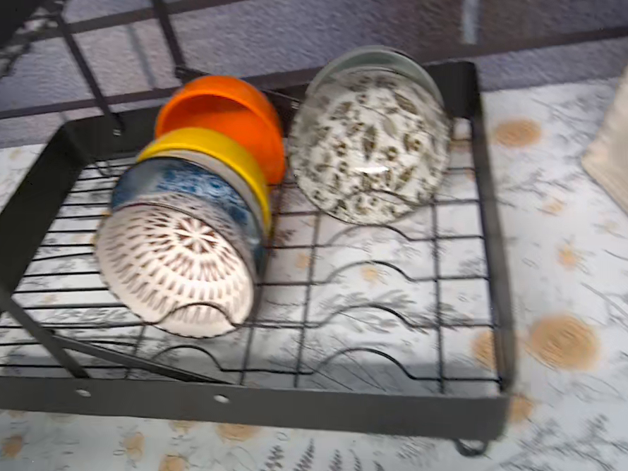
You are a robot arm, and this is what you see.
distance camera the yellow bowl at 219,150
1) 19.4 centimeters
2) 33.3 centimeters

2

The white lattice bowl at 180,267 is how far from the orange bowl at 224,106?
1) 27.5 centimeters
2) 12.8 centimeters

2

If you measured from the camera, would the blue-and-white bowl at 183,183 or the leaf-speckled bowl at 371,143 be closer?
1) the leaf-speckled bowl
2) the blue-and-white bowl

2

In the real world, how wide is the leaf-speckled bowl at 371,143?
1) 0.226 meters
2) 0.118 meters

2

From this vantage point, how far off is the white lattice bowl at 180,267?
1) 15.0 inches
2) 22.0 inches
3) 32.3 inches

1

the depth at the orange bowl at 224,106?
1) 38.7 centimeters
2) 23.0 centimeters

1

